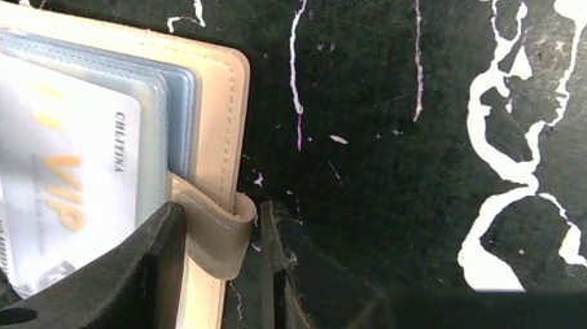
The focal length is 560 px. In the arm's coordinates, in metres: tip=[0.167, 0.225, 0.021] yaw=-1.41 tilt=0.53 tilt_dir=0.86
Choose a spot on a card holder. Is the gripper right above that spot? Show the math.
Card holder: pixel (218, 207)
Going straight down, the gripper lands at: (218, 214)
Gap right in the picture ≈ 0.000 m
Gap up in the picture ≈ 0.003 m
Picture right, in the arm's axes = (cos(yaw), sin(yaw)) = (cos(-1.41), sin(-1.41)) = (0.160, -0.987)
Picture up, in the arm's axes = (-sin(yaw), cos(yaw)) = (0.987, 0.160)
Move = gap right × picture right + gap up × picture up = 0.000 × (0.160, -0.987) + 0.003 × (0.987, 0.160) = (0.003, 0.000) m
Target = tip + move = (0.167, 0.225) + (0.003, 0.000) = (0.170, 0.225) m
Distance to move = √(0.003² + 0.000²) = 0.003 m
Lined up (within 0.02 m)? 0.003 < 0.02, so yes
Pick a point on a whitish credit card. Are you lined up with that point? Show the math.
Whitish credit card: pixel (58, 126)
Going straight down, the gripper lands at: (218, 214)
Gap right in the picture ≈ -0.044 m
Gap up in the picture ≈ 0.020 m
Picture right, in the arm's axes = (cos(yaw), sin(yaw)) = (cos(-1.41), sin(-1.41)) = (0.160, -0.987)
Picture up, in the arm's axes = (-sin(yaw), cos(yaw)) = (0.987, 0.160)
Move = gap right × picture right + gap up × picture up = -0.044 × (0.160, -0.987) + 0.020 × (0.987, 0.160) = (0.013, 0.047) m
Target = tip + move = (0.167, 0.225) + (0.013, 0.047) = (0.180, 0.272) m
Distance to move = √(0.013² + 0.047²) = 0.049 m
Lined up (within 0.02 m)? 0.049 ≥ 0.02, so no
